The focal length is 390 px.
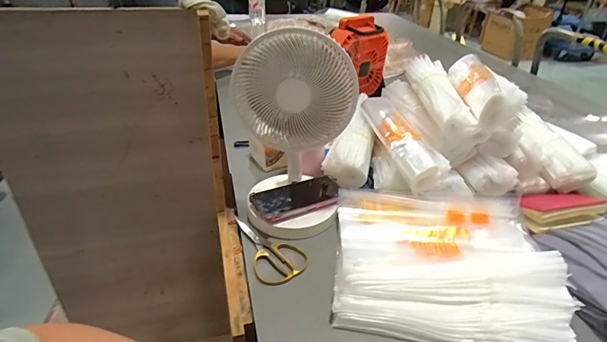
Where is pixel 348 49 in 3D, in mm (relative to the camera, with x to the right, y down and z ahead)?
(104, -279, 890)

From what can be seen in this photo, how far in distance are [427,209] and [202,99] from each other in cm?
43.5

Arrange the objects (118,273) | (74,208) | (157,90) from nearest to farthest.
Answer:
(157,90) < (74,208) < (118,273)

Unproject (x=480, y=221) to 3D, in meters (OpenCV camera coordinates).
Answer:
(0.309, 0.089, 0.676)

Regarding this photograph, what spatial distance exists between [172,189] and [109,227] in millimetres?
144

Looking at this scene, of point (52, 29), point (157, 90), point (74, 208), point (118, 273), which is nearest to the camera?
point (52, 29)

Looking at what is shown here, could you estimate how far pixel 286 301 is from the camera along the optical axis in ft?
1.970

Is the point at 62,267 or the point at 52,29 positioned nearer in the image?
the point at 52,29

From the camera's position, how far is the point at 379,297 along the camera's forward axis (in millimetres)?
520

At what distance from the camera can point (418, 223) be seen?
0.672m

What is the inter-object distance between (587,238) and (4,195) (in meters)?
2.303

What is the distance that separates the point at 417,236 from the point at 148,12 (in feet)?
1.814

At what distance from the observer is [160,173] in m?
0.708

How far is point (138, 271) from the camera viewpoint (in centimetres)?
81.6

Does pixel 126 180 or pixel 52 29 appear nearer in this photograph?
pixel 52 29

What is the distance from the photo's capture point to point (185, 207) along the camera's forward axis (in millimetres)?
755

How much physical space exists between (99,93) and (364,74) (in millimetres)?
600

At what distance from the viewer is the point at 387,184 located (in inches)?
29.29

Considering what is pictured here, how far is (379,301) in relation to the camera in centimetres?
51.8

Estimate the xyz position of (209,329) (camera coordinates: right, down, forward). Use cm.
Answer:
(-23.0, 38.9, 94.9)

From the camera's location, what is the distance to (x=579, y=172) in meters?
0.720

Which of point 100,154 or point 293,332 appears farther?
point 100,154

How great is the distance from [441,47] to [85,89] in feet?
6.324
